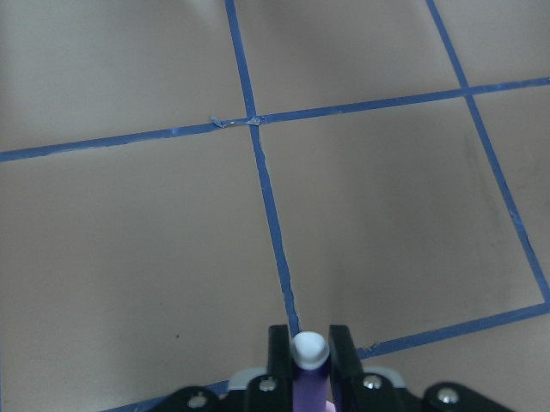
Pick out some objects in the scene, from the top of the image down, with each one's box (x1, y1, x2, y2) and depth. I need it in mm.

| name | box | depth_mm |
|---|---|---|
| blue tape | [225, 0, 301, 336] | 387 |
| blue tape | [358, 304, 548, 360] | 366 |

